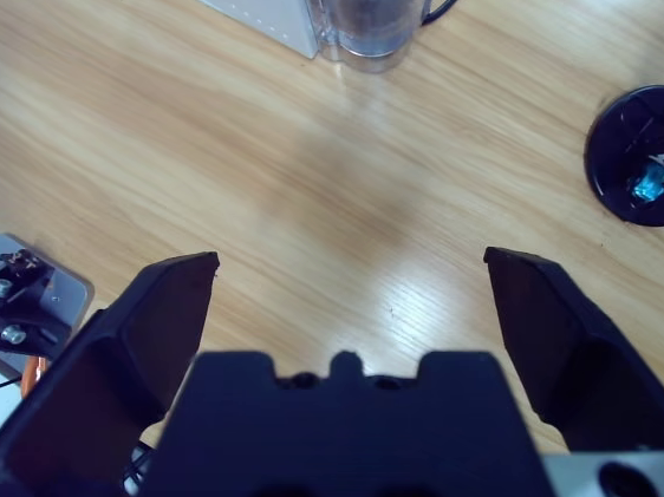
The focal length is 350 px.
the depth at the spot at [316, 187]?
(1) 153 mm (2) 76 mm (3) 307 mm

3

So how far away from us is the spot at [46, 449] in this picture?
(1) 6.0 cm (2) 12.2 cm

1

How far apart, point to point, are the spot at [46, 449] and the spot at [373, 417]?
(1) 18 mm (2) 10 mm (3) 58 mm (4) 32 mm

3

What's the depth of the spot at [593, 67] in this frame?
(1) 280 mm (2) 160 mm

1

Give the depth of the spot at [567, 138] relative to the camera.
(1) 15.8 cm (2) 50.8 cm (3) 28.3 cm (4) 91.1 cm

3

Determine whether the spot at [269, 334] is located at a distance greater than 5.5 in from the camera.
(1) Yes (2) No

1

